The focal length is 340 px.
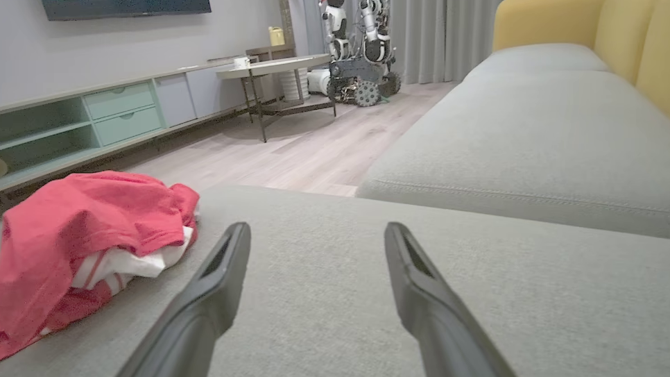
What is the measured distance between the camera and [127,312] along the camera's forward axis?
0.970 feet

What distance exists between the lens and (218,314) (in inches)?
3.18

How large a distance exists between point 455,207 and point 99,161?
7.872 ft

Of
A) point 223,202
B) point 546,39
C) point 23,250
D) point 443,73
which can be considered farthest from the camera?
point 443,73

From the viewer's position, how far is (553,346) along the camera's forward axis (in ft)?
0.714

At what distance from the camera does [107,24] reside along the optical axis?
2.076 metres

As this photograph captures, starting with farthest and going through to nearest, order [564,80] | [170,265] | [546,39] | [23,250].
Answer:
[546,39], [564,80], [170,265], [23,250]

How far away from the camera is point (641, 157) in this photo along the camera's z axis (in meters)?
0.539

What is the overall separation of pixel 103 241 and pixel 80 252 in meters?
0.021

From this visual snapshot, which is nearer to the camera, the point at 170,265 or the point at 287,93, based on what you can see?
the point at 170,265

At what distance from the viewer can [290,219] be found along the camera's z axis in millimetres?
425

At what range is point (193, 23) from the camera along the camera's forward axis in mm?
2641

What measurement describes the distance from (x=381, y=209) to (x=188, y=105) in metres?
2.209

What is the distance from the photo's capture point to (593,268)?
28.7 centimetres

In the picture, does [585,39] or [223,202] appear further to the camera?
[585,39]

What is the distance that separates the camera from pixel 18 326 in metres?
0.239

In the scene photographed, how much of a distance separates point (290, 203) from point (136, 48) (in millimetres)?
2394

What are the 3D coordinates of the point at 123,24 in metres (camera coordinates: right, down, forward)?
(-1.376, -1.066, 2.165)

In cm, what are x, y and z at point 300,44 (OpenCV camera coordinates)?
(-38.9, -161.0, 390.5)

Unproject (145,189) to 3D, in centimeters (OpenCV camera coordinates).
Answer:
(-21.3, 0.1, 37.1)

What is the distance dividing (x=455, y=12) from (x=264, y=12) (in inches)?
70.43

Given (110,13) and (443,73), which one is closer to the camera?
(110,13)

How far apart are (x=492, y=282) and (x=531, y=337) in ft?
0.191
